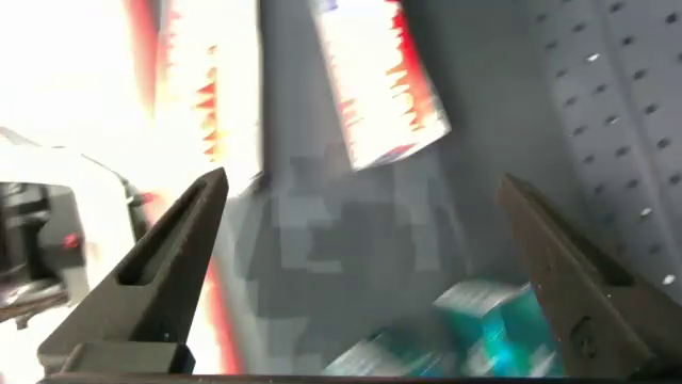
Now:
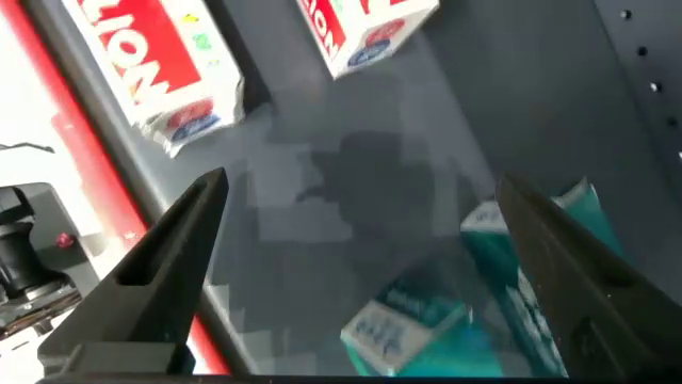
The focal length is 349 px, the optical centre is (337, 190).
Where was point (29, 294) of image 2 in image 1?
[20, 288]
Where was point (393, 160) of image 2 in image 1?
[395, 237]
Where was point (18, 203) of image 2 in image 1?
[39, 198]
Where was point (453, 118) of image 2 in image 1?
[447, 214]
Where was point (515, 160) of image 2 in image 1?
[491, 255]
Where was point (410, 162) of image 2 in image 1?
[408, 241]
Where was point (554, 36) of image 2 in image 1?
[535, 165]
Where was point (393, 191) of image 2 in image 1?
[391, 261]
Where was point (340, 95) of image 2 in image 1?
[364, 180]
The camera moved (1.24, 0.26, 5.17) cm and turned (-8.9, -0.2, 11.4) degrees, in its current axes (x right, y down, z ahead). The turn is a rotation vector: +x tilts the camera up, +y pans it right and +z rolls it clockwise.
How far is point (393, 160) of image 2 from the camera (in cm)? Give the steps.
In image 1: (395, 237)
Lens distortion: small
Corrected for the turn = (395, 237) rotated by (8.9, 0.2, -11.4) degrees = (399, 170)
Shift in y = 170 − 160 = 10 px
Pixels from centre = 170 − 190 = -20 px
Depth = (focal length × move down − pixels from centre × move ahead) / shift = (349 × 0.26 − (-20) × 5.17) / 10 = (90.74 − (-103.4)) / 10 = 194.14 / 10 = 19.4 cm
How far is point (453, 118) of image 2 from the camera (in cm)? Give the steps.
In image 1: (447, 214)
Lens distortion: small
Corrected for the turn = (447, 214) rotated by (8.9, 0.2, -11.4) degrees = (446, 137)
Shift in y = 137 − 118 = 19 px
Pixels from centre = 137 − 190 = -53 px
Depth = (focal length × move down − pixels from centre × move ahead) / shift = (349 × 0.26 − (-53) × 5.17) / 19 = (90.74 − (-274.01)) / 19 = 364.75 / 19 = 19.2 cm
